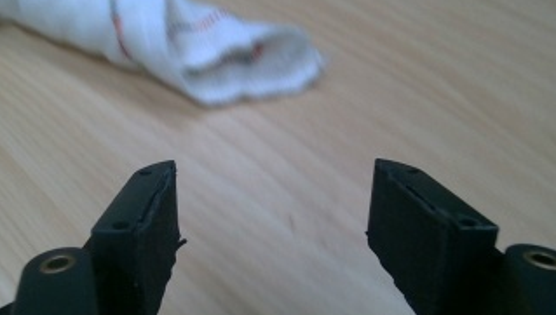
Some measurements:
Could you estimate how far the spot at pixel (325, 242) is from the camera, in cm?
Approximately 16.9 cm.

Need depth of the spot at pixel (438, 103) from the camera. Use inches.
Approximately 8.8 in.

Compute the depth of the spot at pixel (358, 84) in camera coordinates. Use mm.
Approximately 224 mm.

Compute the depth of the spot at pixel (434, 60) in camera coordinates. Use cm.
Approximately 24.4 cm.

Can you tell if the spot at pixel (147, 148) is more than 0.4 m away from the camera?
No.

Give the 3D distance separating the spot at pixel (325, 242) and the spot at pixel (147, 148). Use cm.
Approximately 9.5 cm.

